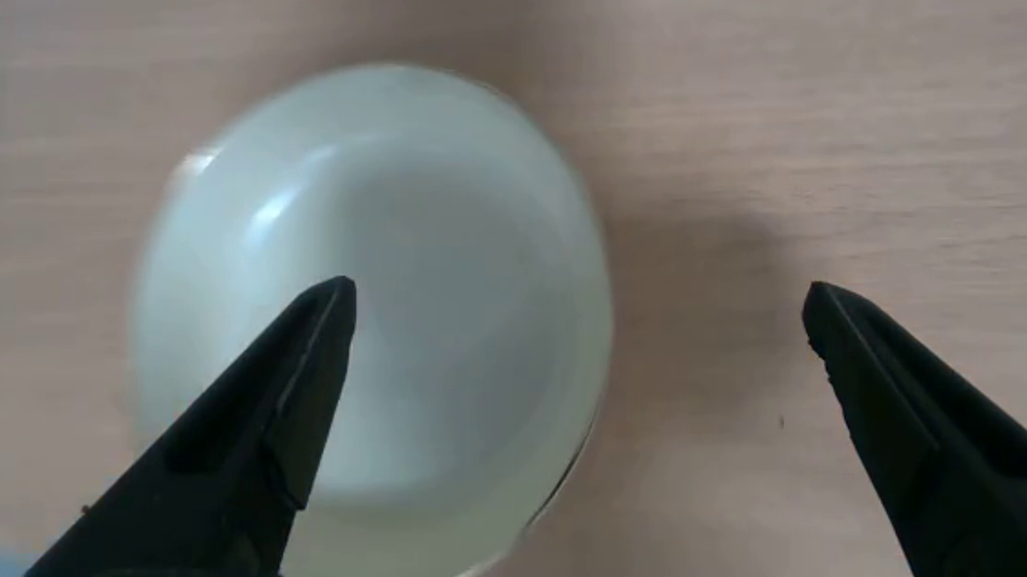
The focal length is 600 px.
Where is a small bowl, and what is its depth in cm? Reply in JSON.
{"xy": [377, 329], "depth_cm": 17.7}
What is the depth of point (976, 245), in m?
0.140
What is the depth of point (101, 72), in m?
0.228
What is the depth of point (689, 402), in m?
0.150
